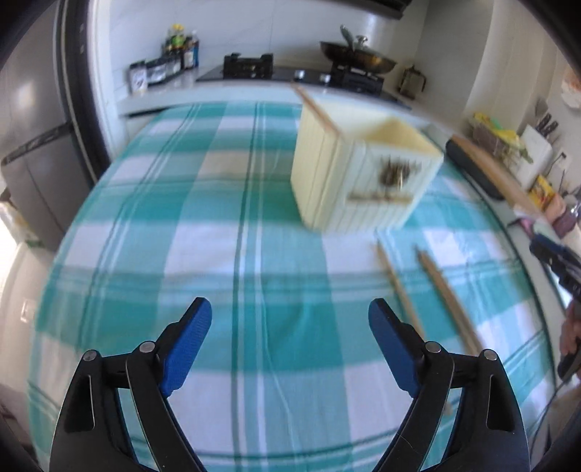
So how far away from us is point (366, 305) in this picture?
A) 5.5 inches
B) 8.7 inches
B) 8.7 inches
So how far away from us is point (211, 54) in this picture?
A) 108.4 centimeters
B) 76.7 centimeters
B) 76.7 centimeters
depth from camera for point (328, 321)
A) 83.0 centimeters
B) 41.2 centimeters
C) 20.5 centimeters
C) 20.5 centimeters
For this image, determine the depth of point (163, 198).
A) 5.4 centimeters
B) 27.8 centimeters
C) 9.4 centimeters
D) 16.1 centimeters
B) 27.8 centimeters
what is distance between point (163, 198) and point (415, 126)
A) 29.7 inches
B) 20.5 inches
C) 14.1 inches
A) 29.7 inches
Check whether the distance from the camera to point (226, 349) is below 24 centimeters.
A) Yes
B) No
A) Yes
